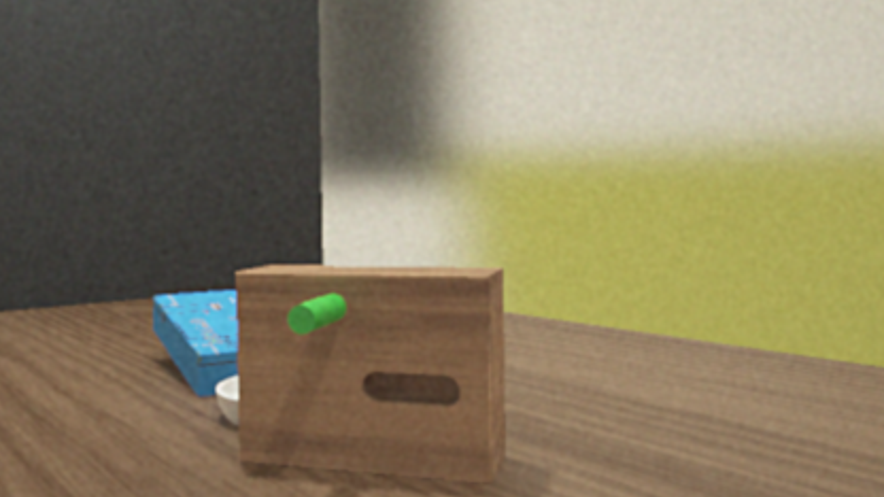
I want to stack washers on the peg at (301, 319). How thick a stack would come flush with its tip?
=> Around 0.03m
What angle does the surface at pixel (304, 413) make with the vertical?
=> Around 0°
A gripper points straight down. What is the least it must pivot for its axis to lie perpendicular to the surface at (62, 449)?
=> Around 0°
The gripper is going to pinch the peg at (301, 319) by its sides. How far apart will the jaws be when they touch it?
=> Around 0.01m
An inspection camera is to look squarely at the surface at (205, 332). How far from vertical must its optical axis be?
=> Around 9°
